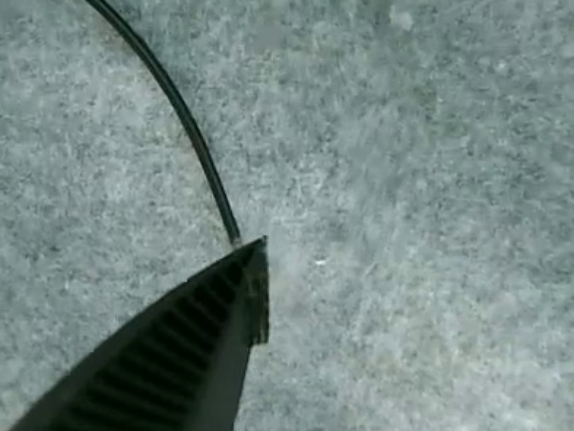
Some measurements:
- What's the camera depth reading for the spot at <281, 310>?
A: 11 inches
B: 8 inches
- B
- In terms of distance to the camera, which is greater: the spot at <415, 373> or the spot at <193, 332>?
A: the spot at <193, 332>
B: the spot at <415, 373>
- B
- Please tell me the depth of the spot at <69, 349> as seen from the camera.
A: 13 inches
B: 8 inches
C: 5 inches
D: 3 inches
- B
- What's the camera's distance to the spot at <358, 41>?
A: 7 inches
B: 22 inches
C: 12 inches
D: 40 inches
- A
- depth from camera for the spot at <32, 162>
A: 8 inches
B: 17 inches
C: 4 inches
D: 2 inches
- A
- Give me the direct distance from the spot at <193, 332> to the spot at <415, 373>.
A: 4 inches
B: 8 inches
C: 2 inches
- A
